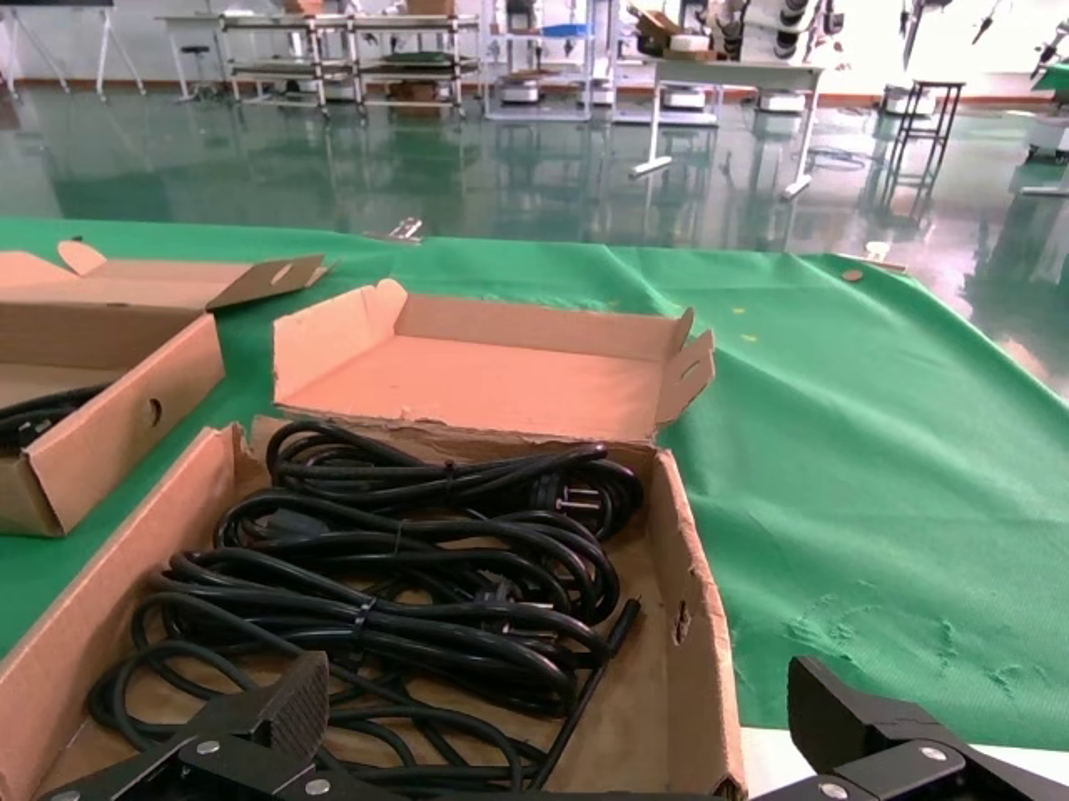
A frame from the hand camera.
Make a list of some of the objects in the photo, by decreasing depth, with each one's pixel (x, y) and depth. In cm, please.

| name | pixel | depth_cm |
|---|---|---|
| metal shelf rack | [319, 70] | 487.8 |
| metal shelf rack | [496, 75] | 469.7 |
| metal shelf rack | [451, 70] | 453.2 |
| metal shelf rack | [709, 115] | 426.4 |
| black stool | [939, 136] | 383.5 |
| open cardboard box | [657, 25] | 288.8 |
| white folding table | [762, 75] | 273.8 |
| open cardboard box | [142, 327] | 47.0 |
| open cardboard box | [440, 379] | 45.6 |
| coiled black power cable | [22, 423] | 37.3 |
| coiled black power cable | [496, 581] | 28.8 |

